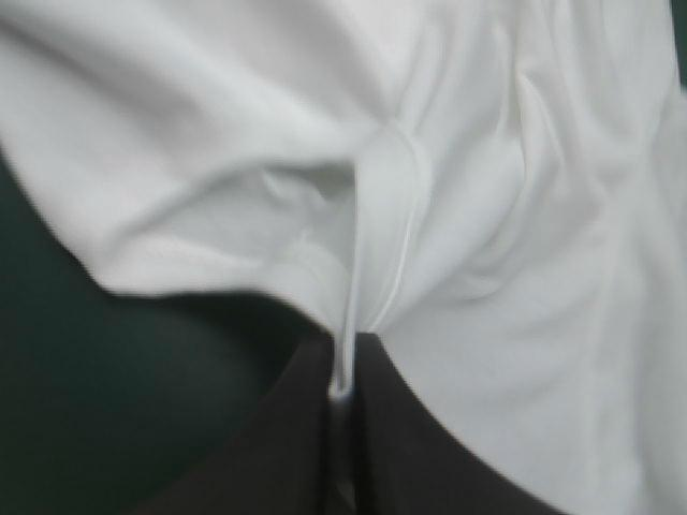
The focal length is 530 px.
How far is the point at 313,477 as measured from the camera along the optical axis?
0.067 meters

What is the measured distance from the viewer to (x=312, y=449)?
0.240 feet

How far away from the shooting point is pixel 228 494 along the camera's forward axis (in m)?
0.062

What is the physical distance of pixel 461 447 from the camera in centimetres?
7.5

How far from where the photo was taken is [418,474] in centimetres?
6.7

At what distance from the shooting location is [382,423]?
8.0 cm

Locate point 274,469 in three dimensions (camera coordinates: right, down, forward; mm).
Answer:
(-8, 30, 68)

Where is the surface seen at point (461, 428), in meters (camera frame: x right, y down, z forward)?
(0.048, 0.078, 0.211)

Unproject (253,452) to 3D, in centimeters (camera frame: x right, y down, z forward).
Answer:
(-1.2, 3.0, 7.2)

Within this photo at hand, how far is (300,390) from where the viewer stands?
9.0 cm

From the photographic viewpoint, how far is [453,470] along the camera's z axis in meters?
0.068

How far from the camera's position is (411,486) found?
0.064m
